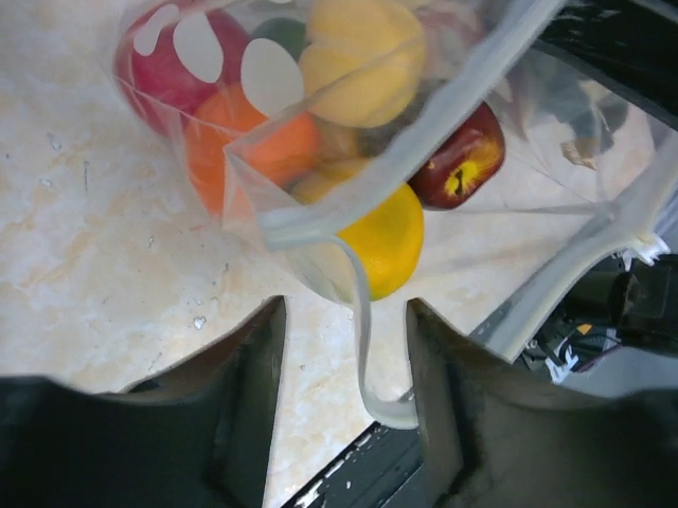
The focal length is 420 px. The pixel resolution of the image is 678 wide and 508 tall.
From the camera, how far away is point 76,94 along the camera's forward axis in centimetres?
25.5

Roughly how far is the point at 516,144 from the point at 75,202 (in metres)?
0.40

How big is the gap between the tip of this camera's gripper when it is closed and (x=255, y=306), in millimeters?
179

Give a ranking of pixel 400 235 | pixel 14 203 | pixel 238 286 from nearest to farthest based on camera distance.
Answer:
pixel 400 235 < pixel 14 203 < pixel 238 286

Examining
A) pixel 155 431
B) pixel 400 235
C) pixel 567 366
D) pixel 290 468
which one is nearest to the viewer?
pixel 155 431

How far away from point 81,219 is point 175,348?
105 millimetres

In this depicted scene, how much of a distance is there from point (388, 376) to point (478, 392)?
31.5 cm

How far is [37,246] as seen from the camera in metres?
0.25

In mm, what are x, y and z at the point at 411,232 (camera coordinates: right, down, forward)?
(33, -11, 203)

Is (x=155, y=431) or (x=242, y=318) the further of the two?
(x=242, y=318)

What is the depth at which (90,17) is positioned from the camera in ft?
0.84

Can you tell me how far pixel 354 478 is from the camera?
1.172ft

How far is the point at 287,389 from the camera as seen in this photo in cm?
32.9

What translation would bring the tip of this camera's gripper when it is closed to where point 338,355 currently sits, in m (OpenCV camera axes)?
(-0.006, 0.065, 0.198)

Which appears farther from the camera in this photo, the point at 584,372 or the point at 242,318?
the point at 584,372

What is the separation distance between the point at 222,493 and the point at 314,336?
26.1cm

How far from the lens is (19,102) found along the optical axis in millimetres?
243

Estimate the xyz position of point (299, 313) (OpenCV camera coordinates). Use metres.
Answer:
(-0.036, 0.047, 0.330)

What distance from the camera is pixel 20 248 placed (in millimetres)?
246

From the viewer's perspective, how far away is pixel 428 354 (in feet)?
0.34

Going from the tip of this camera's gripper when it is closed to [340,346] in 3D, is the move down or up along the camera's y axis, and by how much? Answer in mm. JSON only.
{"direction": "down", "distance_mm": 58}

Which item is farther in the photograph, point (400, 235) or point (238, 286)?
point (238, 286)

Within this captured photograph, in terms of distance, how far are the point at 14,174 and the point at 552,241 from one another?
0.48 m

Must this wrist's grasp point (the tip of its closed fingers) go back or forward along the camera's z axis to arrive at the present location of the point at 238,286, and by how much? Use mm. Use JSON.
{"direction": "forward", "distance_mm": 158}

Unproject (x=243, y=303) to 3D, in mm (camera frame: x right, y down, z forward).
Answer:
(-76, 36, 309)

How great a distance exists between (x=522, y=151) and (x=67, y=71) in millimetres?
403

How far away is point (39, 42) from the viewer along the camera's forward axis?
24.6 centimetres
